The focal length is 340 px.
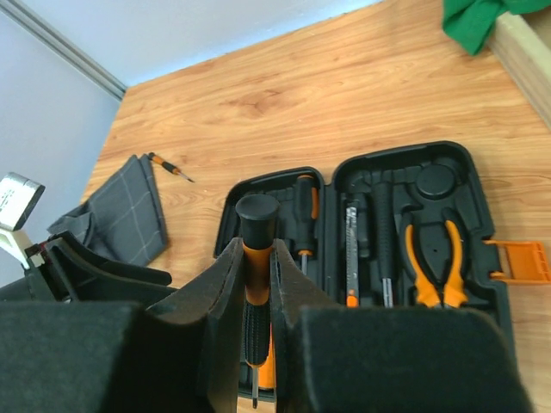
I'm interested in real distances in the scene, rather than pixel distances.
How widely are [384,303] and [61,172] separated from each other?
72.9 centimetres

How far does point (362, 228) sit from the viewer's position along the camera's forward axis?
0.349 metres

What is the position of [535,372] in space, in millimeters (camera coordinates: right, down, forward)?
(204, 131, 258)

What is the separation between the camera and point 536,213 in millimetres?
300

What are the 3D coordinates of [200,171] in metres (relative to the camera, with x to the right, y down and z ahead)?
(-0.121, -0.054, 0.558)

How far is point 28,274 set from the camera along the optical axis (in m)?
0.254

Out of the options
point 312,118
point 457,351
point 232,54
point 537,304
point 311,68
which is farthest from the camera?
point 232,54

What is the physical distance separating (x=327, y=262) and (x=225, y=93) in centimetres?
40.1

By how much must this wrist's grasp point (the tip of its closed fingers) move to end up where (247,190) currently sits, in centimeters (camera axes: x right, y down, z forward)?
(-2.8, -3.8, 31.1)

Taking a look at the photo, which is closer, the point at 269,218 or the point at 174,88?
the point at 269,218

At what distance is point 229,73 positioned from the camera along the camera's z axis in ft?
2.082

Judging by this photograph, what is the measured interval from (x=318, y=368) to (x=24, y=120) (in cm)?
84.8

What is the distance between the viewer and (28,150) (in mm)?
683

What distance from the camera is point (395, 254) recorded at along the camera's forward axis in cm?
32.8

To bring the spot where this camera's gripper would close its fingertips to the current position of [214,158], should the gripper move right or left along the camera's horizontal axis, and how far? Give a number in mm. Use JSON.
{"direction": "left", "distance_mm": 89}

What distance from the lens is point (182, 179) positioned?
572 mm

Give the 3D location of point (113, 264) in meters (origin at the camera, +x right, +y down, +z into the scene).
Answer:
(-0.167, 0.063, 0.349)

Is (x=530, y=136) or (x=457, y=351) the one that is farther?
(x=530, y=136)

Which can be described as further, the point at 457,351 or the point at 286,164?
the point at 286,164

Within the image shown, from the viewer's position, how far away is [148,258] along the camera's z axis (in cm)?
51.7

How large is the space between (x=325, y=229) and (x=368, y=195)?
62 mm

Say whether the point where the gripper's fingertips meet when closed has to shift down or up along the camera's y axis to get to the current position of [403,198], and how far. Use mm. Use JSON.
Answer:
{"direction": "up", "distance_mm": 26}

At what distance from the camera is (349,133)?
44.0 cm

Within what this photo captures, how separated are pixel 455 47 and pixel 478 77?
6.0 cm

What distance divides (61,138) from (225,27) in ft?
1.442

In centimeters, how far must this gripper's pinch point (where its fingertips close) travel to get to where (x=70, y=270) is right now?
17.8

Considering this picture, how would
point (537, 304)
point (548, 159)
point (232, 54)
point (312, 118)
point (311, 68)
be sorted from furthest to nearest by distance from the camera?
1. point (232, 54)
2. point (311, 68)
3. point (312, 118)
4. point (548, 159)
5. point (537, 304)
